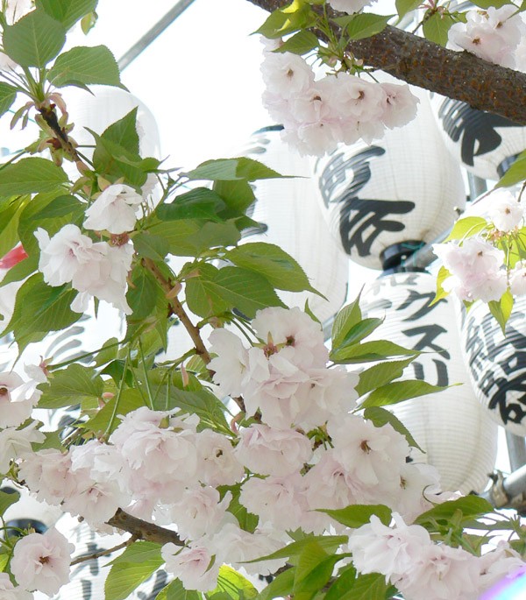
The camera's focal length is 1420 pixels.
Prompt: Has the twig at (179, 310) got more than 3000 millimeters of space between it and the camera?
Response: No

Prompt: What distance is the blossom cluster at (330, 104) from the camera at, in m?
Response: Around 1.238 meters

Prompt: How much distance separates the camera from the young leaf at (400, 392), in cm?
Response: Around 112.5 centimeters

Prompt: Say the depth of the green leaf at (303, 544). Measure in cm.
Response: Around 96.8 centimeters

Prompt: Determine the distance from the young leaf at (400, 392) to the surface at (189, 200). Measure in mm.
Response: Around 236 millimeters

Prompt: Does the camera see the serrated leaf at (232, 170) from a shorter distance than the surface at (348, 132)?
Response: Yes

